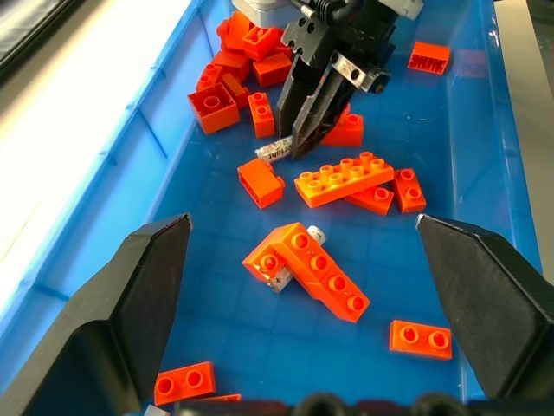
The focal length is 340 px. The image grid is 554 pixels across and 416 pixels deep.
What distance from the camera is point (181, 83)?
243mm

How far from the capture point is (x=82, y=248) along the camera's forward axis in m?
0.17

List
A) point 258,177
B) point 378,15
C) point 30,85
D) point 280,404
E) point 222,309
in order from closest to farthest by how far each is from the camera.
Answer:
point 280,404, point 378,15, point 222,309, point 258,177, point 30,85

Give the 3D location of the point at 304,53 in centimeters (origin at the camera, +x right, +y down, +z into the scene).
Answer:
(1.5, -8.7, 19.0)

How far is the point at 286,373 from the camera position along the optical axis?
176 millimetres

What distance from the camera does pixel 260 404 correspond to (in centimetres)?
4.5

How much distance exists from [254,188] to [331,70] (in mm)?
83

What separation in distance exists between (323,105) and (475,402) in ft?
0.59

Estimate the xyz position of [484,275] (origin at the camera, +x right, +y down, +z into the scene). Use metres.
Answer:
(0.042, 0.013, 0.069)

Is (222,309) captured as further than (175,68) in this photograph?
No

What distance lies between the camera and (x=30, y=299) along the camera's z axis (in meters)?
0.14

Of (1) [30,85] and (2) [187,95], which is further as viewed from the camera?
(1) [30,85]

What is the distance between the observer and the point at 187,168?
0.24 metres

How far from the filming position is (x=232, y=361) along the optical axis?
0.18 meters

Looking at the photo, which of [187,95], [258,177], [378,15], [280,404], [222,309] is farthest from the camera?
[187,95]

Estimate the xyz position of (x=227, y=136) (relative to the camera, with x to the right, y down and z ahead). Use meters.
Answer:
(-0.038, -0.055, 0.256)

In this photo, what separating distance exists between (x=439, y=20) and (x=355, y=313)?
0.24 m

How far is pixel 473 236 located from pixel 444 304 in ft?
0.07

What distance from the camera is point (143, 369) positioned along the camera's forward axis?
0.07 meters

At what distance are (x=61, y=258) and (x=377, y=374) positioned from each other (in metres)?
0.17

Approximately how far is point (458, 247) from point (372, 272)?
0.13 m

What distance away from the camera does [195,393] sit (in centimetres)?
16.2

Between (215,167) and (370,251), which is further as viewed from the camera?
(215,167)
